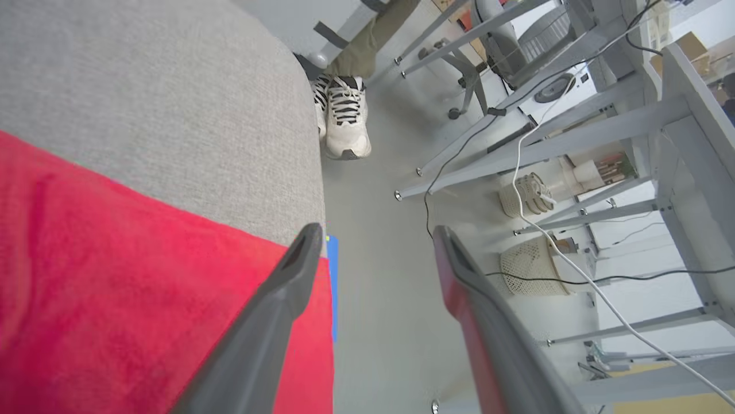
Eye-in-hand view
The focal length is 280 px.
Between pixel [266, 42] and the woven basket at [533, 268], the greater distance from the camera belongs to the woven basket at [533, 268].
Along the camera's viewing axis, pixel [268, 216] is 226mm out.
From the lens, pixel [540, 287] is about 1386mm away.
